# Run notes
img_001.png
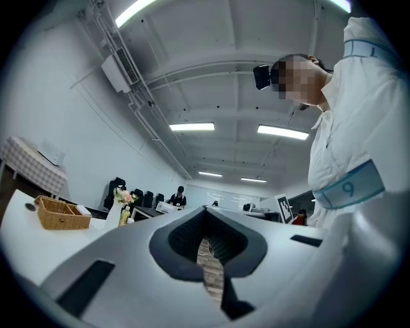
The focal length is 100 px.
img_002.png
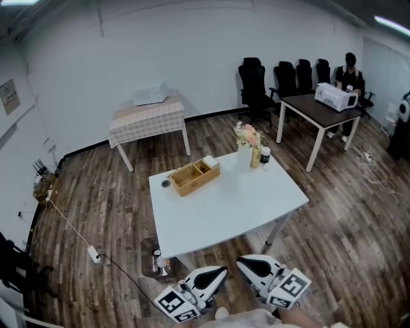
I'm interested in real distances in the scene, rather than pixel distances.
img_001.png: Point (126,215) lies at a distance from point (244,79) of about 9.5 feet.
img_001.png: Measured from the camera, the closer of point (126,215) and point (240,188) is point (126,215).
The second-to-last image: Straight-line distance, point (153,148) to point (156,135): 2.9 feet.
